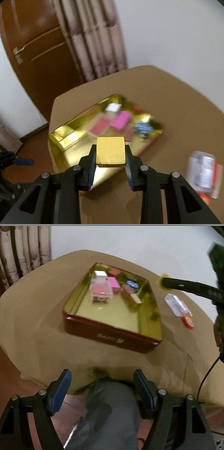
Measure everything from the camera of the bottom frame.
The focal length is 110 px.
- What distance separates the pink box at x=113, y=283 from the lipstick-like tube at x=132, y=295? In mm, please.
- 65 millimeters
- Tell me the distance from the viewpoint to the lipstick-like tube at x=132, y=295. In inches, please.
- 10.4 inches
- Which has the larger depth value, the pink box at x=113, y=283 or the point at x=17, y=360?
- The pink box at x=113, y=283
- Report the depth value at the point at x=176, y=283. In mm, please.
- 147 millimeters
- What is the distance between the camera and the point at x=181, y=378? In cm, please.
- 20.8 centimeters
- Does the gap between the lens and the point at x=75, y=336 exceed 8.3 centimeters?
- Yes
